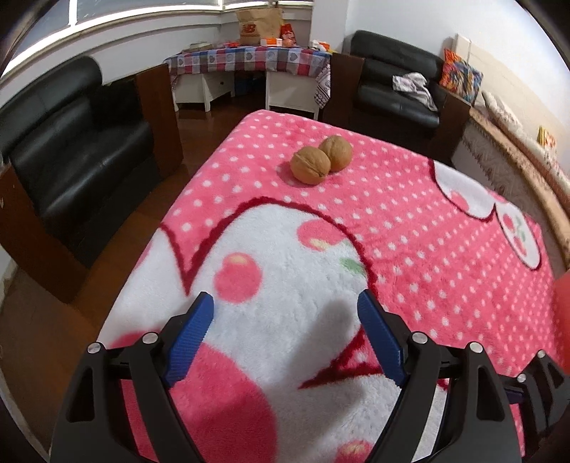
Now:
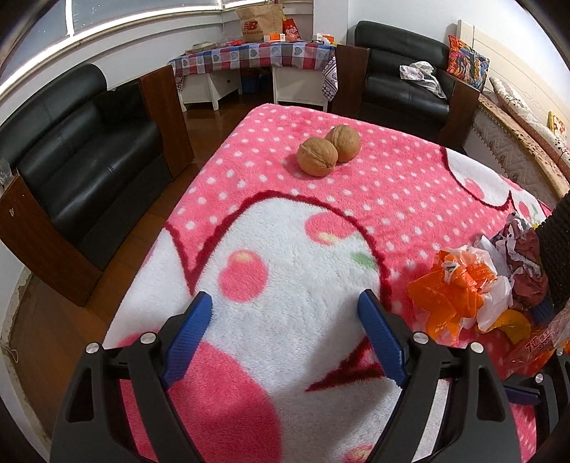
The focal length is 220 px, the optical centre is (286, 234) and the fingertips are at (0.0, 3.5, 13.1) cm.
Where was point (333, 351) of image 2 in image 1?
[324, 350]
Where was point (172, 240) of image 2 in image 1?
[168, 241]
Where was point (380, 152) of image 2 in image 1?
[370, 163]
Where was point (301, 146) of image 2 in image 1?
[295, 154]
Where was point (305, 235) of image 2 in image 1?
[297, 241]
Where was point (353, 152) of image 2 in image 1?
[345, 163]
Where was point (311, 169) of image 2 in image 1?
[304, 177]
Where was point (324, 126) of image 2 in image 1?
[317, 136]
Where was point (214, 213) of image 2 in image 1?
[209, 216]
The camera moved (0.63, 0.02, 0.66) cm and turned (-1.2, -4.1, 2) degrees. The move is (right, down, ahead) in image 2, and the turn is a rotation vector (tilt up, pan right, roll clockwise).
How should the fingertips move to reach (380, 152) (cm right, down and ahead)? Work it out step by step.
Same point in image 1: (370, 163)
Lens distortion: too large to triangulate
Depth: about 20.9 cm
Right of the camera: about 10.1 cm
Down from the camera: about -8.8 cm
From the fingertips = (right, down, depth) - fingertips = (10.1, -8.8, 20.9) - (0.0, 3.5, 13.1) = (10.1, -12.3, 7.8) cm
Between the fingers? no
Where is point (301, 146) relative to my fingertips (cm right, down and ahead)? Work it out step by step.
Same point in image 1: (295, 154)
Lens distortion: small
Corrected for the turn = (295, 154) rotated by (1.2, 4.1, -2) degrees = (308, 148)
Parallax in x = 308 - 301 = 7 px, too small to triangulate
Depth: about 17.9 cm
Right of the camera: about 1.3 cm
Down from the camera: about -7.7 cm
From the fingertips = (right, down, depth) - fingertips = (1.3, -7.7, 17.9) - (0.0, 3.5, 13.1) = (1.3, -11.2, 4.8) cm
Between the fingers? no
